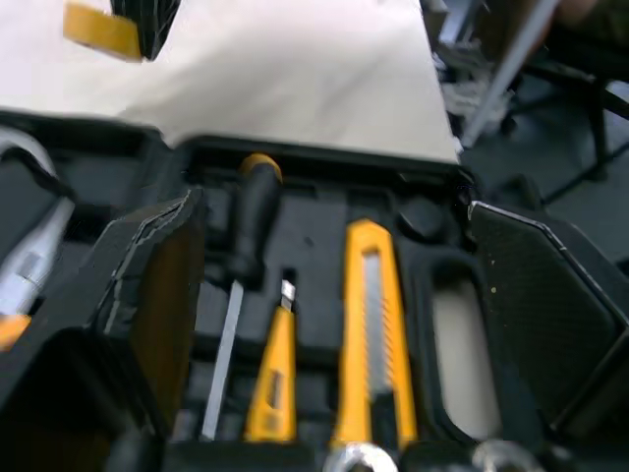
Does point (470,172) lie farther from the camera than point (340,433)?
Yes
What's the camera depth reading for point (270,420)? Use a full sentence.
The distance from the camera to point (270,420) is 16.2 cm.
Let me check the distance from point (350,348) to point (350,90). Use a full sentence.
In the real scene, point (350,348) and point (350,90) are separated by 25.2 cm, point to point.
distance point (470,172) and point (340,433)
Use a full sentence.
Between point (470,172) and point (340,433), the distance is 18.3 cm.
